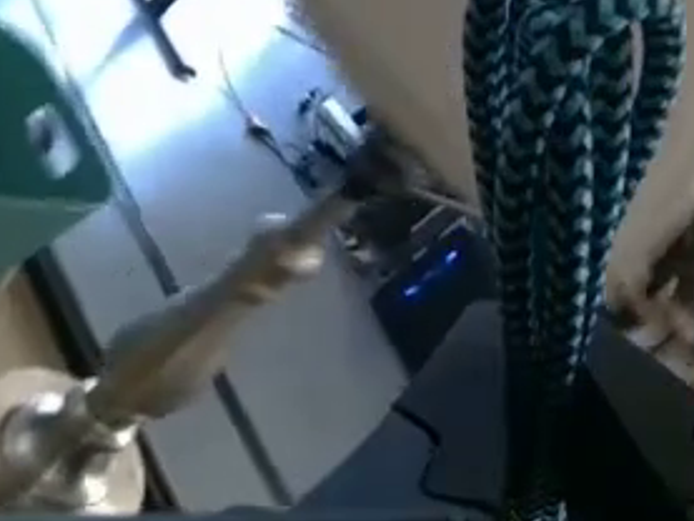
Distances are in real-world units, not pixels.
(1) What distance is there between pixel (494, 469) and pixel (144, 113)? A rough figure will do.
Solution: 295 centimetres.
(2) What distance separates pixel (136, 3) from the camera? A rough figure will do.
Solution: 343 centimetres.
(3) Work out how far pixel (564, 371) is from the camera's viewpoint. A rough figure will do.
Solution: 8 centimetres.
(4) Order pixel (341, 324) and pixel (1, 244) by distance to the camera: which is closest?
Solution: Pixel (1, 244).
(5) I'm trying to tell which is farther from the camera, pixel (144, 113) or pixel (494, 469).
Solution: Pixel (144, 113).
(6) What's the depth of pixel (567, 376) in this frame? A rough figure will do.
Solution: 8 centimetres.
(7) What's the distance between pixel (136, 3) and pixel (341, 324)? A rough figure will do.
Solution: 164 centimetres.
